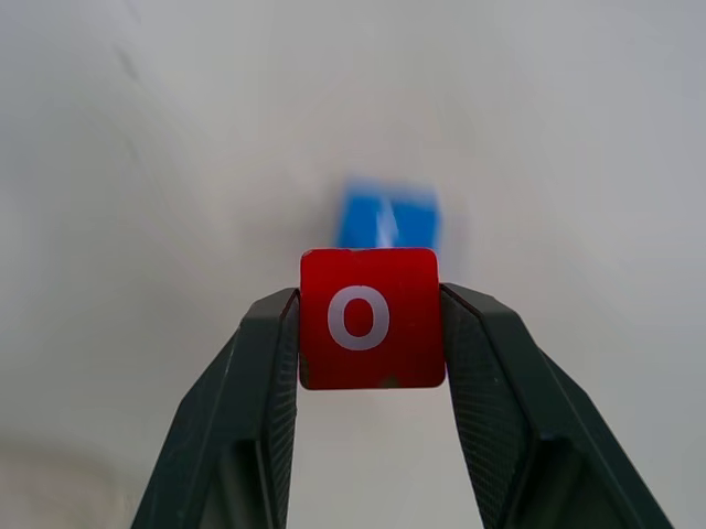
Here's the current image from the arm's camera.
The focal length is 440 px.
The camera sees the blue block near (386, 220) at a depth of 16.4 cm.
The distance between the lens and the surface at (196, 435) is 6.1 cm.
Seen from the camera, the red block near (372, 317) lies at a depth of 9.5 cm.
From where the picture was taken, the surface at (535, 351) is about 6.8 cm away.
